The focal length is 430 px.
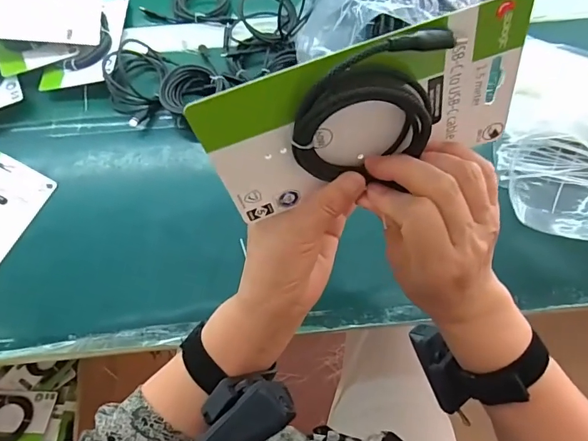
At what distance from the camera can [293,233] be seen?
0.274 metres

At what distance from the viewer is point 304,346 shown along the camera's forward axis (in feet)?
3.903

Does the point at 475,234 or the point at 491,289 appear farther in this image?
the point at 491,289

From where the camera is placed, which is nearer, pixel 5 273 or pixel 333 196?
pixel 333 196

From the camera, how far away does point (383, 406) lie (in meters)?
0.614

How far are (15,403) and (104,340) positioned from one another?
0.465 m

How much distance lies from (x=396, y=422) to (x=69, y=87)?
2.122ft

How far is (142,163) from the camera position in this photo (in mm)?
547

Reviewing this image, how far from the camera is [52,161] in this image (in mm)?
548

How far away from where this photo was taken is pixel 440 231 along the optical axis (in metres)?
0.234

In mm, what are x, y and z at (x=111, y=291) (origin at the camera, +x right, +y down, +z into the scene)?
(-212, 83, 502)

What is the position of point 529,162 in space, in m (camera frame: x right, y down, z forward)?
(0.286, -0.070, 0.511)

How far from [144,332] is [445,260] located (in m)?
0.346

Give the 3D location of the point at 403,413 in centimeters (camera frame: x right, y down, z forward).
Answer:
(15.7, 27.6, 60.1)

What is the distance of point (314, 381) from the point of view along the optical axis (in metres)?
1.064

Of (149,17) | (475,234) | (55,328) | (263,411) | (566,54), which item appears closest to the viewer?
(475,234)

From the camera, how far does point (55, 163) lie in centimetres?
54.7

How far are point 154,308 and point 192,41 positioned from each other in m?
0.378

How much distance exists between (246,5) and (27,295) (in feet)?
1.508

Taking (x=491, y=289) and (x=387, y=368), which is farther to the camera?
(x=387, y=368)

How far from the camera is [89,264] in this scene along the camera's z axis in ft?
1.656

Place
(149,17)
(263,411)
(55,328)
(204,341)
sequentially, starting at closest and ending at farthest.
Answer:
1. (263,411)
2. (204,341)
3. (55,328)
4. (149,17)

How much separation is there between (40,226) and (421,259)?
1.512 feet
